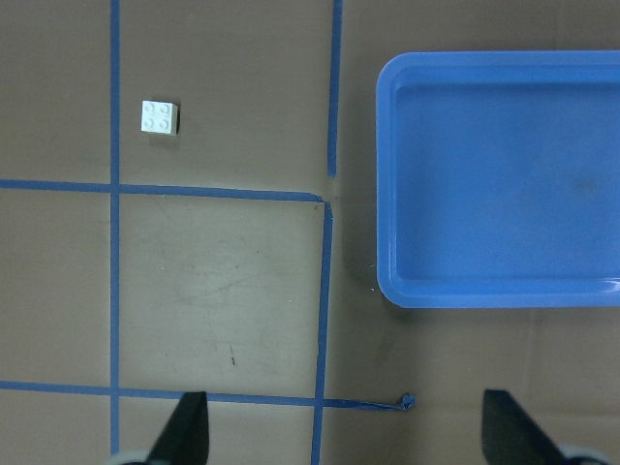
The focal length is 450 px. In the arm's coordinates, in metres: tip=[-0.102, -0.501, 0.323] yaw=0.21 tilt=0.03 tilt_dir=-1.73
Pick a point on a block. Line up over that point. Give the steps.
Block: pixel (160, 115)
Going straight down, the gripper lands at: (327, 246)
Error right in the picture ≈ -0.172 m
Error up in the picture ≈ 0.140 m
Picture right, in the arm's axes = (cos(yaw), sin(yaw)) = (cos(0.21), sin(0.21)) = (0.978, 0.208)
Picture up, in the arm's axes = (-sin(yaw), cos(yaw)) = (-0.208, 0.978)
Move = error right × picture right + error up × picture up = -0.172 × (0.978, 0.208) + 0.140 × (-0.208, 0.978) = (-0.197, 0.101) m
Target = tip + move = (-0.102, -0.501) + (-0.197, 0.101) = (-0.299, -0.400) m
Distance to move = √((-0.197)² + 0.101²) = 0.221 m
Lined up already (within 0.02 m)? 0.221 ≥ 0.02, so no
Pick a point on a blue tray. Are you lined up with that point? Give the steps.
Blue tray: pixel (498, 142)
Going straight down, the gripper lands at: (327, 246)
Error right in the picture ≈ 0.179 m
Error up in the picture ≈ 0.108 m
Picture right, in the arm's axes = (cos(yaw), sin(yaw)) = (cos(0.21), sin(0.21)) = (0.978, 0.208)
Picture up, in the arm's axes = (-sin(yaw), cos(yaw)) = (-0.208, 0.978)
Move = error right × picture right + error up × picture up = 0.179 × (0.978, 0.208) + 0.108 × (-0.208, 0.978) = (0.153, 0.143) m
Target = tip + move = (-0.102, -0.501) + (0.153, 0.143) = (0.051, -0.358) m
Distance to move = √(0.153² + 0.143²) = 0.209 m
Lined up (within 0.02 m)? 0.209 ≥ 0.02, so no
